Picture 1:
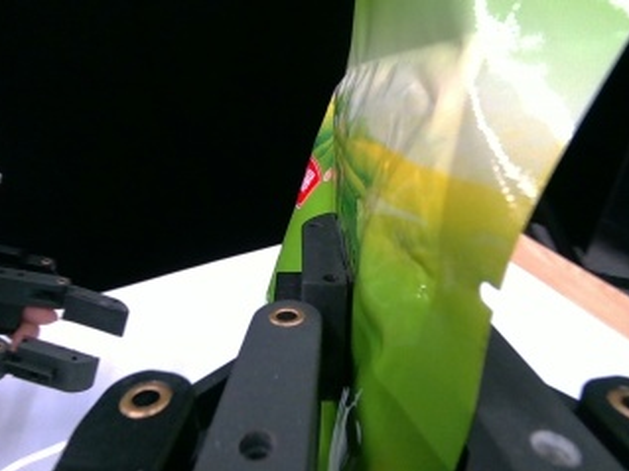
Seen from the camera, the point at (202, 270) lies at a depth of 463 mm.
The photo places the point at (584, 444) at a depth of 49 mm.
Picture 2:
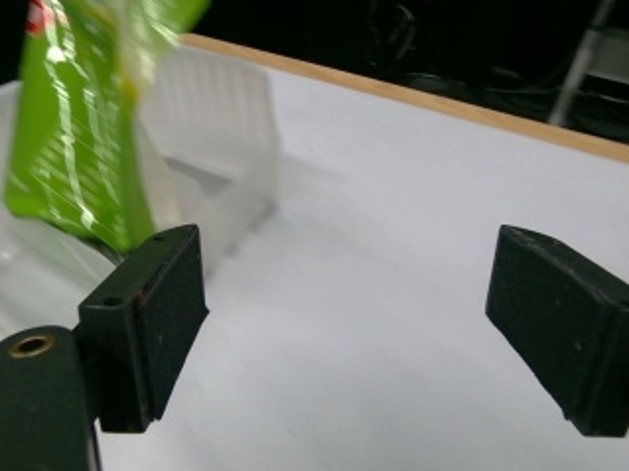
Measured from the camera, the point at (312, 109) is 410 mm away.
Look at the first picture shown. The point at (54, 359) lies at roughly 219 mm from the camera.
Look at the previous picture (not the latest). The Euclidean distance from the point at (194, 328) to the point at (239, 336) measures 46 mm.
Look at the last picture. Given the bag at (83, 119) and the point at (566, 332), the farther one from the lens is the bag at (83, 119).
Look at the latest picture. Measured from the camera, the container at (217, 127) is 317 mm away.
